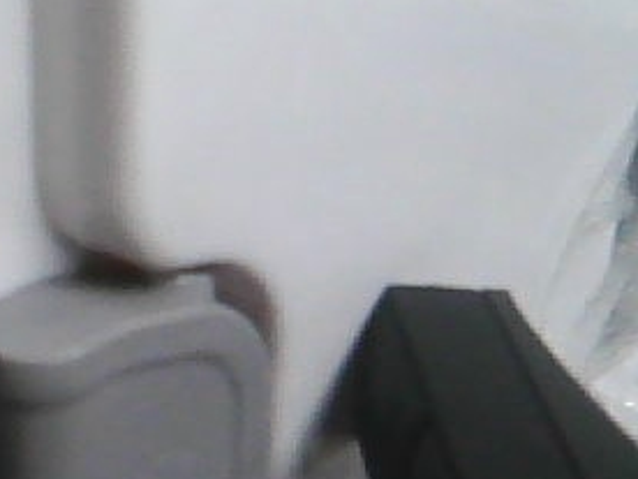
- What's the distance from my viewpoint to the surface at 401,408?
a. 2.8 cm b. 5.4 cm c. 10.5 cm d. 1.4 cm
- c
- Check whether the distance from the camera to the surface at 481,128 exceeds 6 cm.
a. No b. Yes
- b
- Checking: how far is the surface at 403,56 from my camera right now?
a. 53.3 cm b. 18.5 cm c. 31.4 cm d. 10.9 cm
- d
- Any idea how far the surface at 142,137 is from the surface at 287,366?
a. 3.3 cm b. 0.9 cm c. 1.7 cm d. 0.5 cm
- a
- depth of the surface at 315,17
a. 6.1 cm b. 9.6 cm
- b
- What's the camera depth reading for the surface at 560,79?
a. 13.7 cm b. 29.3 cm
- a
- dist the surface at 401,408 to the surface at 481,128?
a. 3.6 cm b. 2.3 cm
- a
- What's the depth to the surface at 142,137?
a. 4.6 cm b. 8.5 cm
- b
